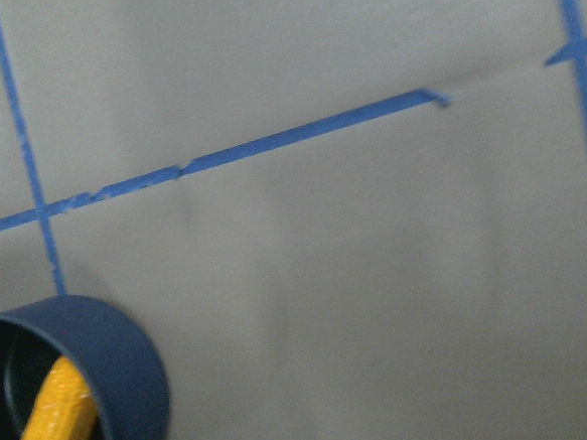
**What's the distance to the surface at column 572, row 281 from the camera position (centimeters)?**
Approximately 29.6 cm.

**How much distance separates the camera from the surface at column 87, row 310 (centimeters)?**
Somewhere near 34.1 cm.

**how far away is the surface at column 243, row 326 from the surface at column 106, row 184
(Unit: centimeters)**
I'd say 15.6 cm.

